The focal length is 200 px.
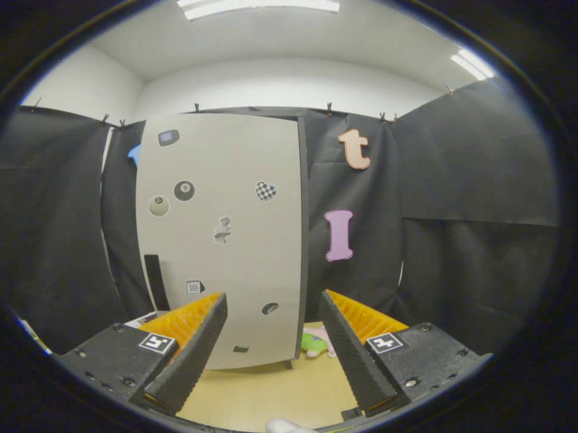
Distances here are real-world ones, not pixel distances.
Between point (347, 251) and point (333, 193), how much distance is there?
15.22 inches

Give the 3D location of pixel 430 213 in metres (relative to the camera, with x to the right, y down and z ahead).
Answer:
(0.728, -0.025, 0.824)

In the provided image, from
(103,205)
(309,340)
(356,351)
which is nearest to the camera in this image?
(356,351)

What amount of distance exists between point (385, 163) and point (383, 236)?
1.665 feet

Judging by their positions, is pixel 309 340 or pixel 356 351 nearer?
pixel 356 351

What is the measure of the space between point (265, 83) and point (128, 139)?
99.6 centimetres

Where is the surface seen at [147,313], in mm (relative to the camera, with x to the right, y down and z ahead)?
(-829, 659, 808)

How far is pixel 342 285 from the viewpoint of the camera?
1.086m

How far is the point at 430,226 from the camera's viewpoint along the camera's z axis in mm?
832

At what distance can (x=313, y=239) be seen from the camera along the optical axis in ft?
3.524

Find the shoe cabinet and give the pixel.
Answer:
(221, 240)

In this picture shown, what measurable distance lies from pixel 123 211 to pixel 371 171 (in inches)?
58.17

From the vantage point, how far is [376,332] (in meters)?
0.084

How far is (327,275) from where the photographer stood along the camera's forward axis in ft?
3.537

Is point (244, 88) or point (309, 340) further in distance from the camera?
point (244, 88)

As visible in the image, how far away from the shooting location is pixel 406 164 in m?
0.971

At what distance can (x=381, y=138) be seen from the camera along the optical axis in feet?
3.629

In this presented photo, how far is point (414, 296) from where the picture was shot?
882 mm

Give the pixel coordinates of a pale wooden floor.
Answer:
[263, 391]
